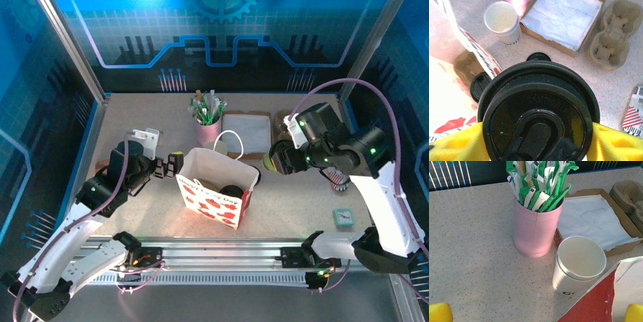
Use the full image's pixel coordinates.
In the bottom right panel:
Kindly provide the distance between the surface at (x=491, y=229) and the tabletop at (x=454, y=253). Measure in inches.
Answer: about 5 in
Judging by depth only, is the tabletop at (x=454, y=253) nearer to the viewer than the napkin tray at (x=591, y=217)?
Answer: yes
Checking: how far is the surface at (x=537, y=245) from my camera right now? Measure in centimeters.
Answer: about 41 cm
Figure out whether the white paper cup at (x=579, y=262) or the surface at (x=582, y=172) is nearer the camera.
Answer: the white paper cup at (x=579, y=262)
